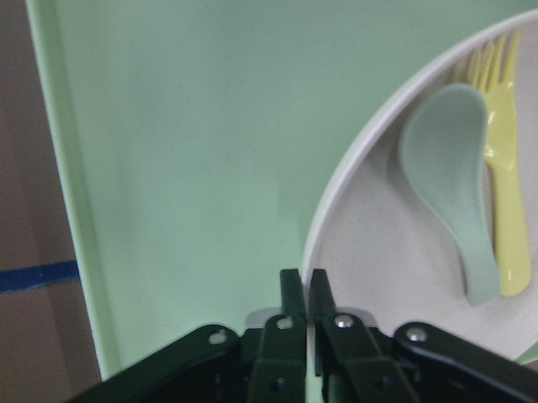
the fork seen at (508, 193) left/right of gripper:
Right
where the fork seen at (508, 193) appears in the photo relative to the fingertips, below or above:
Above
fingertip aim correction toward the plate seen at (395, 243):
4.3 cm right / 1.4 cm up
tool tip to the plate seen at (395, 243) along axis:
2.7 cm
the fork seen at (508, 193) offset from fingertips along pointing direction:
3.2 cm
